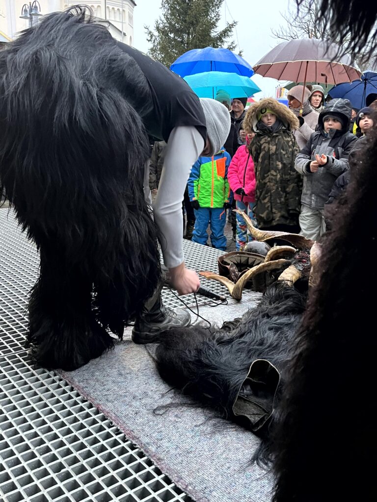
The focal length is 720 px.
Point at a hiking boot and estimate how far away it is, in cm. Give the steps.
Pixel: (157, 319)
Endpoints: (131, 334), (184, 309)
Size in pixels = √((184 - 131)² + (334 - 309)²) = 59 px
Actual size ≈ 29.6 cm
Depth = focal length × actual size / size in pixels = 720 × 29.6 / 59 = 361.2 cm
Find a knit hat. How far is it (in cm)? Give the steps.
Pixel: (215, 122)
Endpoints: (210, 98), (219, 150)
Size in pixels = √((219 - 210)² + (150 - 98)²) = 53 px
Actual size ≈ 24.9 cm
Depth = focal length × actual size / size in pixels = 720 × 24.9 / 53 = 338.3 cm
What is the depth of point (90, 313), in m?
3.370
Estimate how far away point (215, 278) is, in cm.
422.2
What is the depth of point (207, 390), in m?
3.131
